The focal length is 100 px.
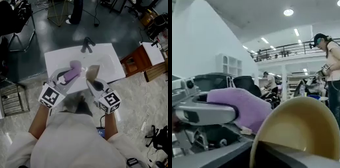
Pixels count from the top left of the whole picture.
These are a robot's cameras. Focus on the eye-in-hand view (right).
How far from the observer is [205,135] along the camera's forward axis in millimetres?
780

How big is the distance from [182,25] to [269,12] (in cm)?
551.0

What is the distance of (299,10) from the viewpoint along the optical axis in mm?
4731

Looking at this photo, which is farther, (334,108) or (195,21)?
(195,21)

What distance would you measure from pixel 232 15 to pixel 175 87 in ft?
22.194

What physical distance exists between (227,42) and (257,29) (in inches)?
164.97

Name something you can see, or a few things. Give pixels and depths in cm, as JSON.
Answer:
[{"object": "bowl", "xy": [300, 129], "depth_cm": 12.6}]

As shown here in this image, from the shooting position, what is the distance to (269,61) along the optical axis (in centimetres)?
629.4

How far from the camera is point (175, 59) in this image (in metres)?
1.159

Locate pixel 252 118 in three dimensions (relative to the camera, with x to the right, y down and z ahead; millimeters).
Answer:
(-5, 51, 144)

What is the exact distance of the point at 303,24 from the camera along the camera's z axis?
5.429m

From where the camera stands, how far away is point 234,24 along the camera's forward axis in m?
6.166

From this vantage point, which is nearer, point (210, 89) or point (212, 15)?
point (210, 89)

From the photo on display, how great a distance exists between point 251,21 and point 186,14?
5.621 m

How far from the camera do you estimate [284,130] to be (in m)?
0.121

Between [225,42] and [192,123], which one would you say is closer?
[192,123]

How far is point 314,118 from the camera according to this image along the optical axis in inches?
4.82

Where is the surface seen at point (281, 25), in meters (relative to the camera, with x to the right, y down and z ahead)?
(1.640, -3.814, 5.925)
